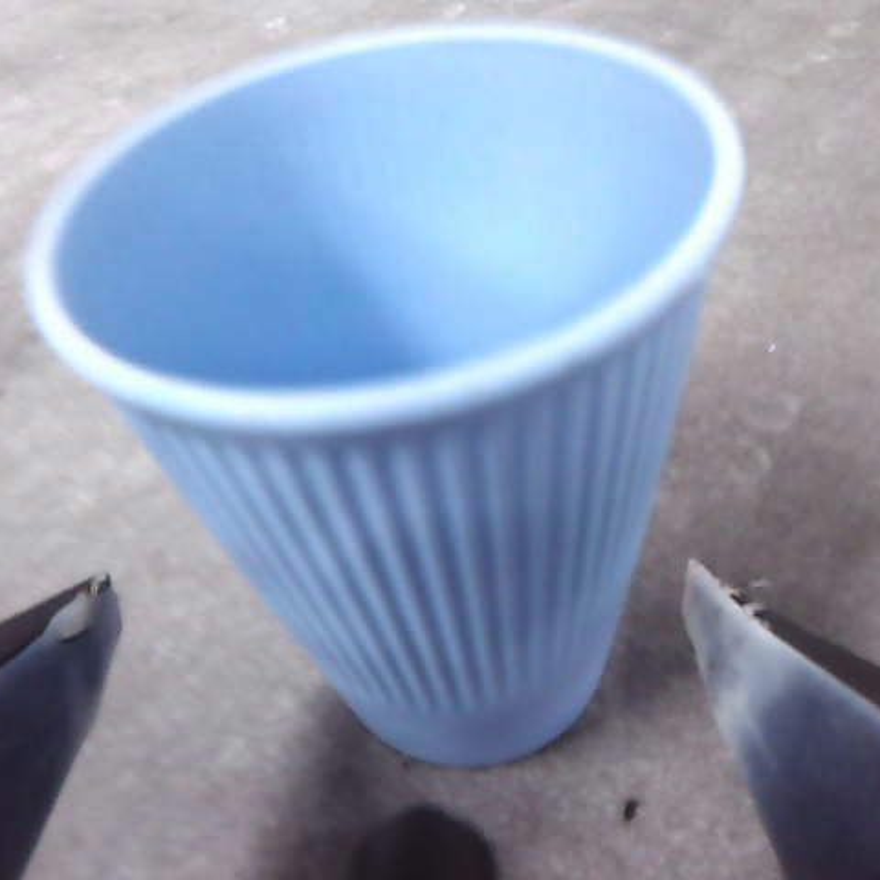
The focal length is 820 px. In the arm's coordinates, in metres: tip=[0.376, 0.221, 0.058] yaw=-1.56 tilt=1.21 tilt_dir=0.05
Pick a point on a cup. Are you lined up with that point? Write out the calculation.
Cup: pixel (382, 285)
Spot straight below the gripper: (430, 720)
Offset right in the image ≈ -0.002 m
Offset up in the image ≈ 0.039 m
Image right, in the arm's axes = (cos(yaw), sin(yaw)) = (cos(-1.56), sin(-1.56)) = (0.011, -1.000)
Image up, in the arm's axes = (-sin(yaw), cos(yaw)) = (1.000, 0.011)
Move = offset right * image right + offset up * image up = -0.002 * (0.011, -1.000) + 0.039 * (1.000, 0.011) = (0.039, 0.002) m
New position = tip + move = (0.376, 0.221) + (0.039, 0.002) = (0.415, 0.223) m
Distance to move = sqrt(0.039^2 + 0.002^2) = 0.039 m
Lined up (within 0.02 m)? 0.039 >= 0.02, so no
